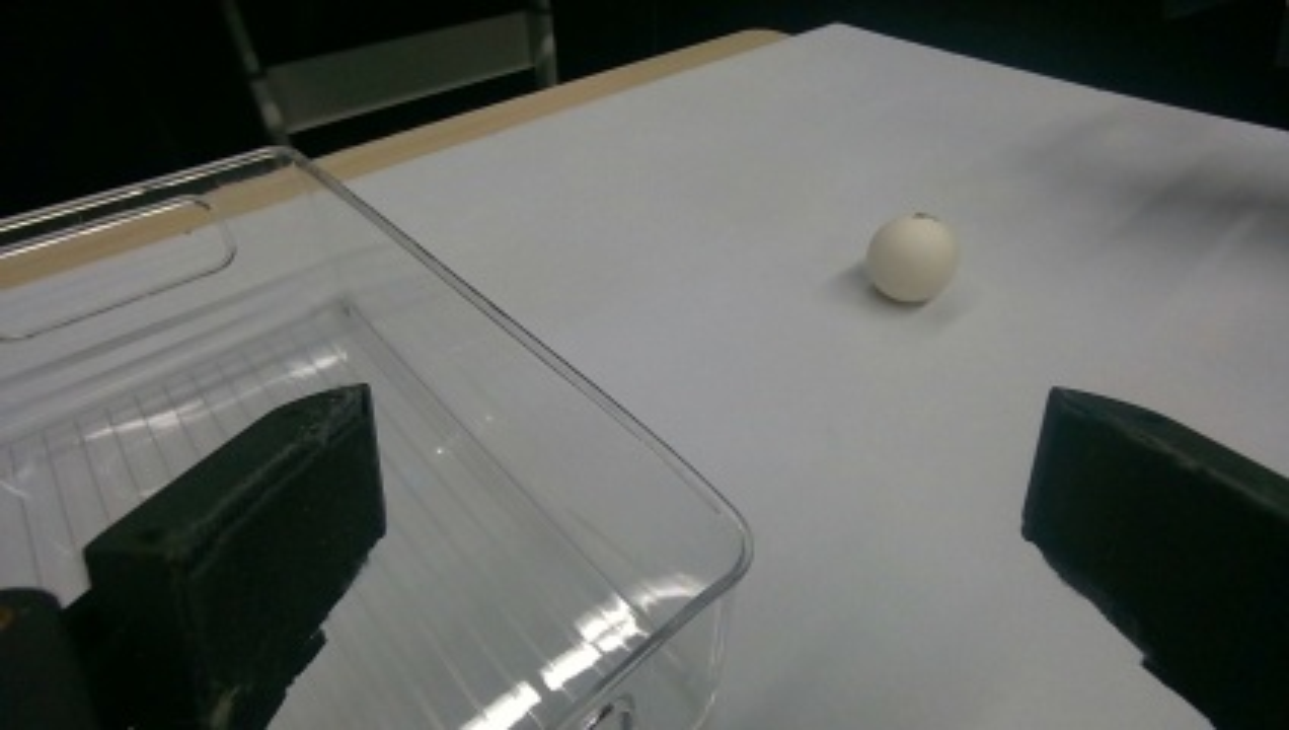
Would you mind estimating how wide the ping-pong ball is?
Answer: around 4.0 cm
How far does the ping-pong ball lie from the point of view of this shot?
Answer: around 29.1 cm
